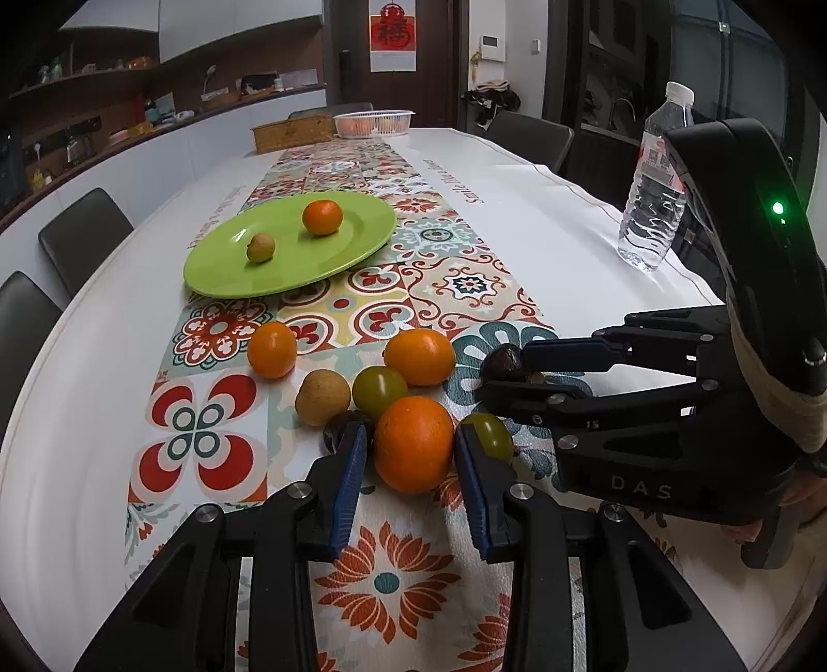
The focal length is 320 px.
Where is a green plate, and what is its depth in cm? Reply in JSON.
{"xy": [216, 269], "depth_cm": 25.4}
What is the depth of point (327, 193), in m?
0.350
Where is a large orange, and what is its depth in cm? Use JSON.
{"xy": [414, 432], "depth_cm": 11.5}
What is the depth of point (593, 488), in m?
0.076
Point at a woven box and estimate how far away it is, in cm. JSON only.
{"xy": [274, 136], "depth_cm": 76.2}
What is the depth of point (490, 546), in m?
0.064
